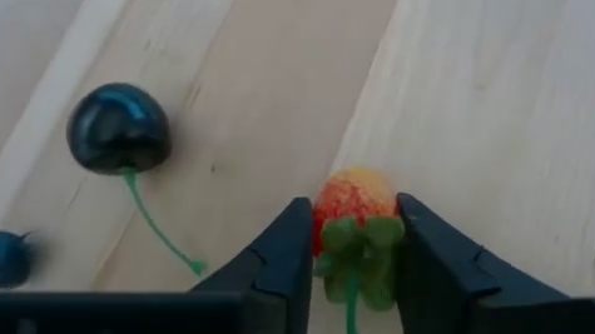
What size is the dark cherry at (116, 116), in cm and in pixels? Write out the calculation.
Real span ≈ 2.1 cm
Opposite edges: (112, 84), (123, 170)
Span in pixels = √((123 − 112)² + (170 − 84)²) = 87 px
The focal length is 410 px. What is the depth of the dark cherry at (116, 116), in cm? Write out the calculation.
Depth = focal length × real span ÷ span in pixels = 410 × 2.1 ÷ 87 = 9.9 cm
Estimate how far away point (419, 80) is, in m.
0.111
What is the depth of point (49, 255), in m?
0.105
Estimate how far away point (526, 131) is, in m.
0.106
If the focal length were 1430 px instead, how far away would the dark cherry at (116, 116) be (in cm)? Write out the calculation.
Depth = focal length × real span ÷ span in pixels = 1430 × 2.1 ÷ 87 = 34.5 cm
